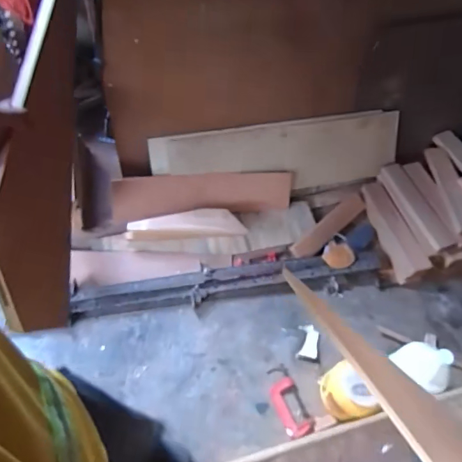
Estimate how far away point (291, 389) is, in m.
1.365
